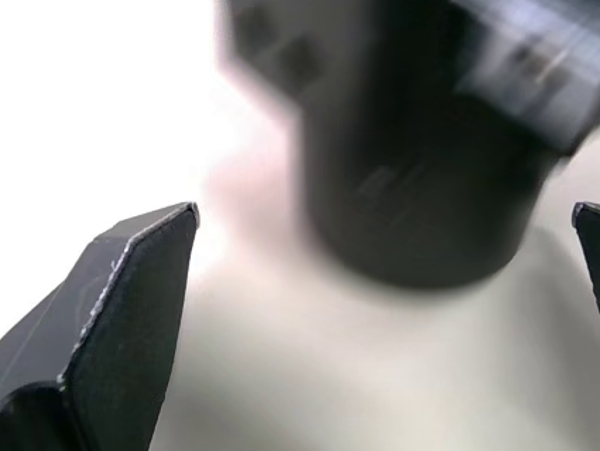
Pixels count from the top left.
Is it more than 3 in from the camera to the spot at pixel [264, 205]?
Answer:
yes
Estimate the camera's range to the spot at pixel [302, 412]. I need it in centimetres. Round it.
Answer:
Depth: 9 cm.
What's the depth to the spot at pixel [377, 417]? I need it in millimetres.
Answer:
Around 93 mm.
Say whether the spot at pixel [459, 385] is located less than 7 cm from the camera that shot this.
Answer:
no
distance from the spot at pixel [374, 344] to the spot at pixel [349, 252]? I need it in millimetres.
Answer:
It comes to 18 mm.
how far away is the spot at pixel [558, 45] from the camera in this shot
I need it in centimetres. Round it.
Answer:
6 cm.
